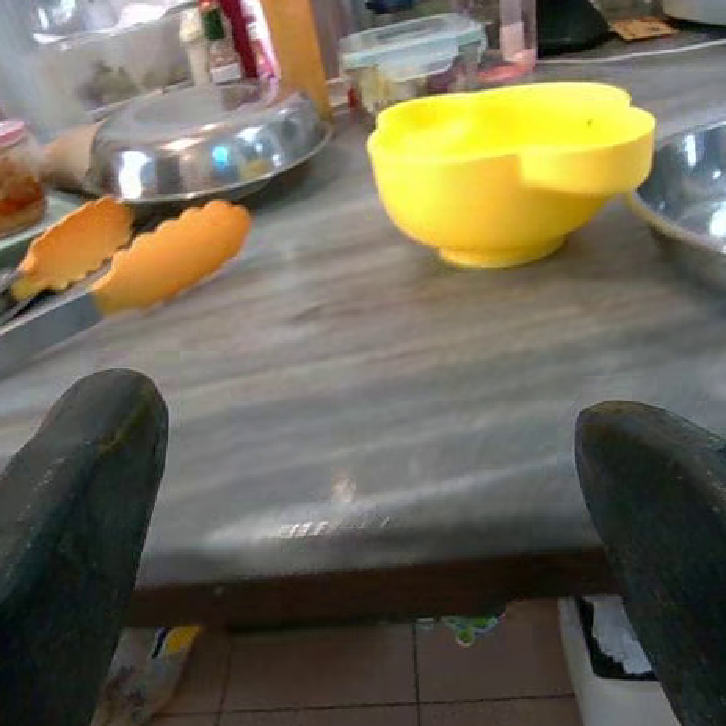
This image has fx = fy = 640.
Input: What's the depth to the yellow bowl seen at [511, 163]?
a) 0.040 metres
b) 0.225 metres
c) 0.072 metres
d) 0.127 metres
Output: b
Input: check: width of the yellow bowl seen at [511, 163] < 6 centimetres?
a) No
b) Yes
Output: a
